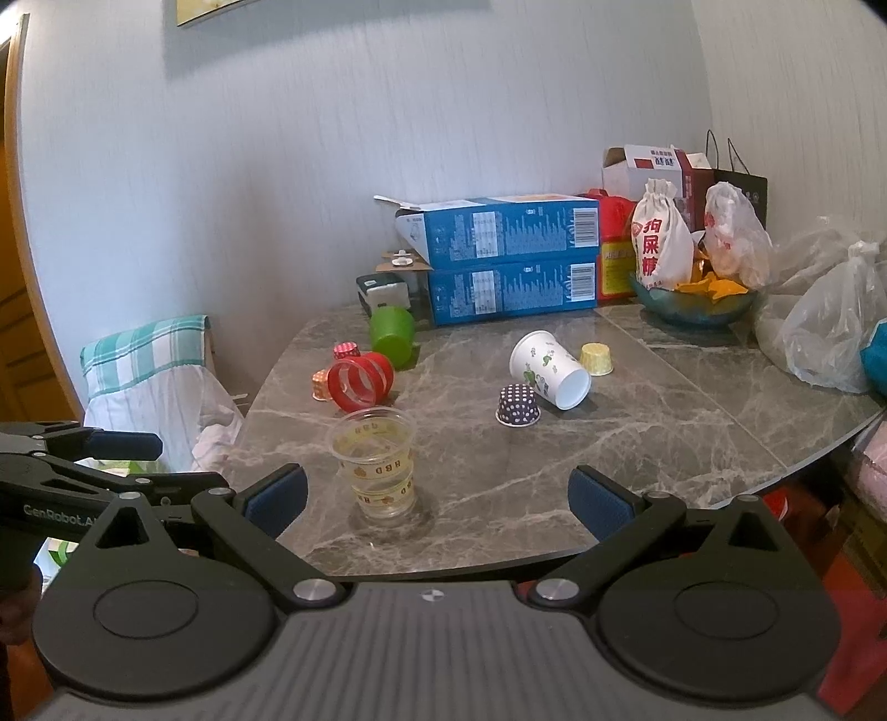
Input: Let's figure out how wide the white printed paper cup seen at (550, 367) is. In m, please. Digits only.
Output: 0.057
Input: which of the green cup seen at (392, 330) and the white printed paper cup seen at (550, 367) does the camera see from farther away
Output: green cup
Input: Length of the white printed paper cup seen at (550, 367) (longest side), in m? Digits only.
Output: 0.098
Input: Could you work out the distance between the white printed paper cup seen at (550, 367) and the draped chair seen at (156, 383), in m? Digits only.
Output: 0.890
